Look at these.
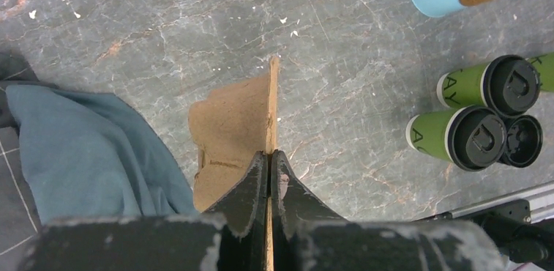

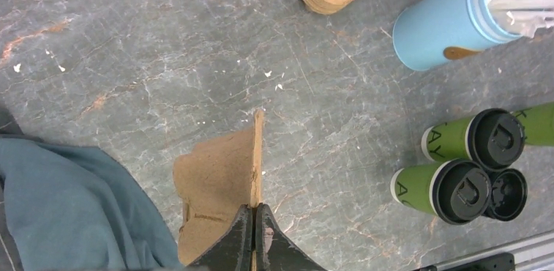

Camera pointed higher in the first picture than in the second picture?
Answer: No
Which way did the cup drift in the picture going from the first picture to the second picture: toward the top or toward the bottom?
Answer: Toward the bottom
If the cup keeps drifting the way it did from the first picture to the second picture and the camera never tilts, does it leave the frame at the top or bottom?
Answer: Bottom
